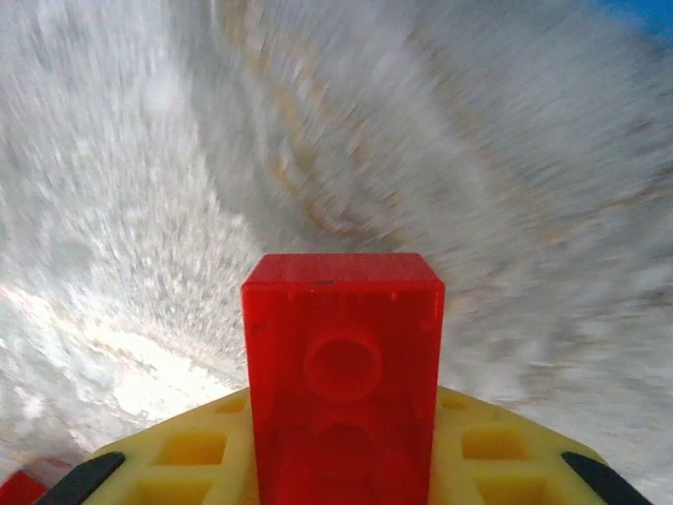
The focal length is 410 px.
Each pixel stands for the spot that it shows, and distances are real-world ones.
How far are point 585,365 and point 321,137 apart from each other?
0.11m

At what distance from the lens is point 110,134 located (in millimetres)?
114

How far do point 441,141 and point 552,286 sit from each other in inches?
2.23

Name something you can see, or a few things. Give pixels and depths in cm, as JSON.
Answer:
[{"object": "red brick", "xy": [343, 359], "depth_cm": 6.2}]

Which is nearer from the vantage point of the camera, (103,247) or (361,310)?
(361,310)

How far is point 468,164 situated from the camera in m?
0.12

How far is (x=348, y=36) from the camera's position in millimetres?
111

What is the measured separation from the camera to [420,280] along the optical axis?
0.201 ft

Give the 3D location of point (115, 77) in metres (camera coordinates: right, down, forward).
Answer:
(-0.061, -0.048, 0.111)

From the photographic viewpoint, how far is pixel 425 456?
65 mm

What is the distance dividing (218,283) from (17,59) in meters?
0.08

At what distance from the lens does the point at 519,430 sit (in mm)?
68

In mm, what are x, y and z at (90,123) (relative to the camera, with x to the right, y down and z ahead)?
(-69, -36, 113)

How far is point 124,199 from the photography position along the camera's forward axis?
0.12 meters

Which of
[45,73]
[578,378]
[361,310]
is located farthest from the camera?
[578,378]

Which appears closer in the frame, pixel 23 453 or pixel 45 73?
pixel 45 73

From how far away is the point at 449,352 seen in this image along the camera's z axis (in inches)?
5.08

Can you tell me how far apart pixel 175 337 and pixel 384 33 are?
4.22 inches
